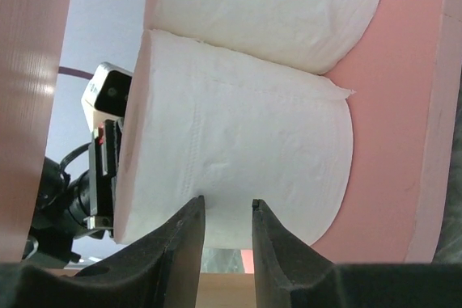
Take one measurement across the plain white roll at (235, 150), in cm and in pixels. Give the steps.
Actual size ≈ 9.3 cm
Edges: (221, 247), (250, 57)
Size in the image = √((250 - 221)² + (247 - 57)²) = 192 px
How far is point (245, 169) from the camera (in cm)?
15.3
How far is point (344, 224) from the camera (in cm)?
17.3
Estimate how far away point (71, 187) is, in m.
0.331
